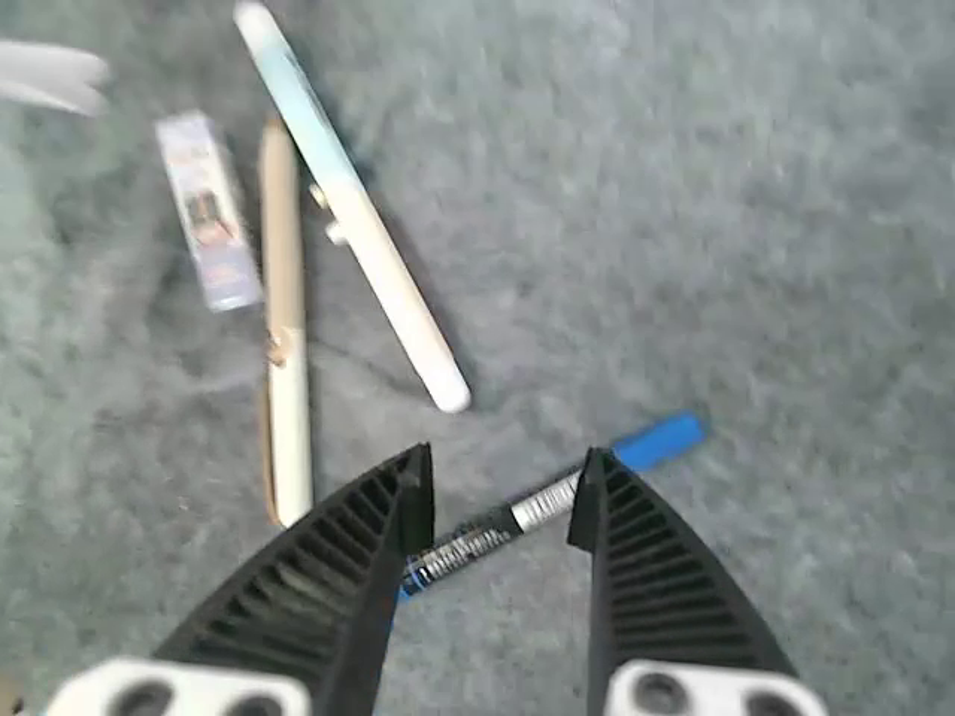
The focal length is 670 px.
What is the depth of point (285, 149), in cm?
21.5
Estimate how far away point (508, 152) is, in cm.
20.9
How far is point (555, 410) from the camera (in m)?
0.208
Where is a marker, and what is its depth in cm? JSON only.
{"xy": [472, 540], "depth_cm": 21.2}
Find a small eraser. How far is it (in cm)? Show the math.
Pixel: (194, 152)
Edges: (182, 113), (238, 307)
Apparent size = sqrt((238 - 182)^2 + (307 - 113)^2) = 202 px
Actual size: about 6.2 cm
Depth = focal length * actual size / apparent size = 670 * 6.2 / 202 = 20.6 cm
